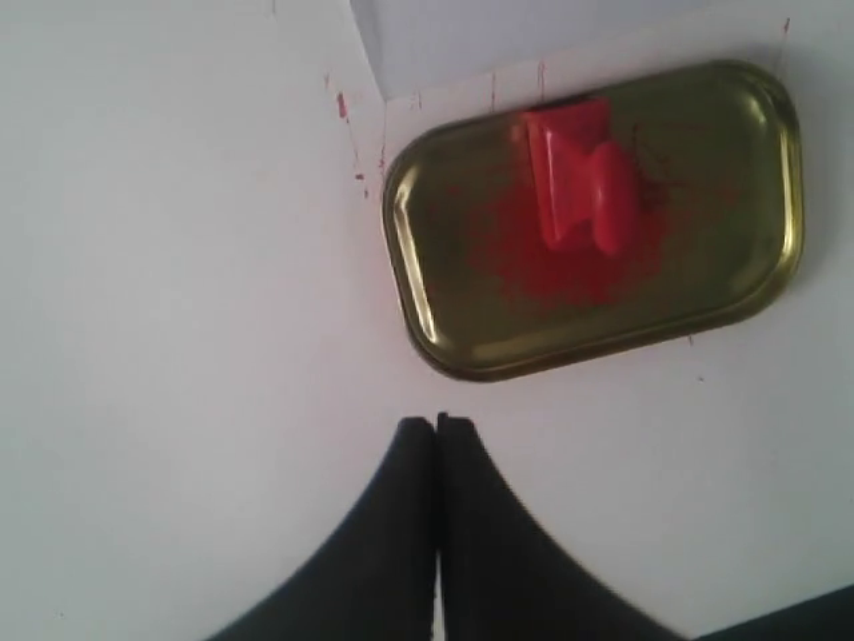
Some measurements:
Q: Wiping the photo from its left edge toward its right edge, which gets reached sooner, the gold tin lid seen at x=727, y=281 or the red stamp seen at x=577, y=178?
A: the red stamp
Q: A horizontal scan of the image sees the gold tin lid seen at x=727, y=281 before the red stamp seen at x=577, y=178. At which edge, left or right, does the scan finish?
A: left
